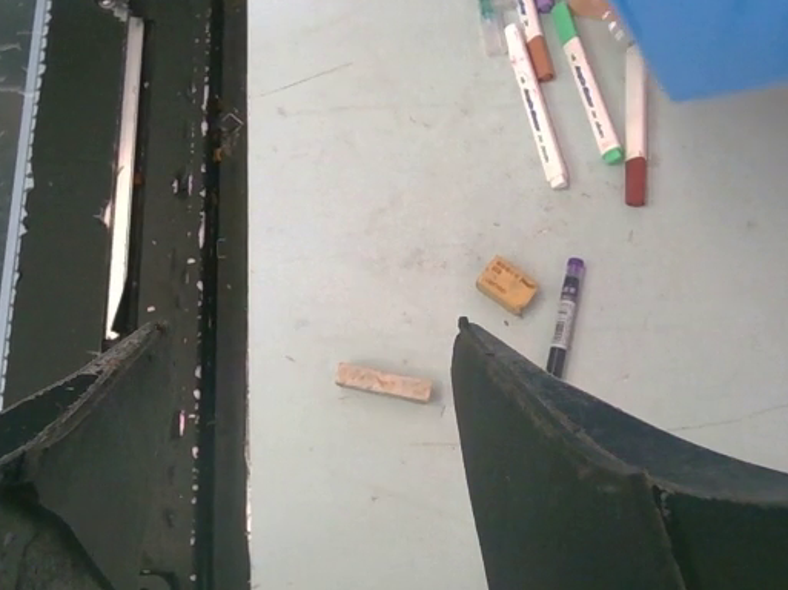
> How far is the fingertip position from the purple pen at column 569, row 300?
About 0.293 metres straight-line.
